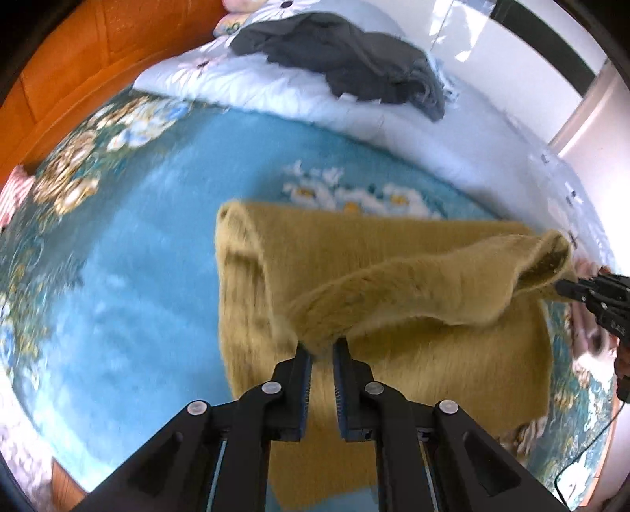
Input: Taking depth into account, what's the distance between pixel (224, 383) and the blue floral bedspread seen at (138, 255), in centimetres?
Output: 18 cm.
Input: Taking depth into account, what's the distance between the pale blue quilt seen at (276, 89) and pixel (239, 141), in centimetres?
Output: 12 cm.
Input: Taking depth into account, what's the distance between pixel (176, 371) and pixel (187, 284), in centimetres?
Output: 9 cm.
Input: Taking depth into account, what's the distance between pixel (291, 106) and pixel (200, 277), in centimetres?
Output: 31 cm.
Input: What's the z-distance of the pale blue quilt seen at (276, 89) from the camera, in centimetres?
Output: 32 cm.
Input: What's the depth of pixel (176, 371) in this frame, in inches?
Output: 7 in.
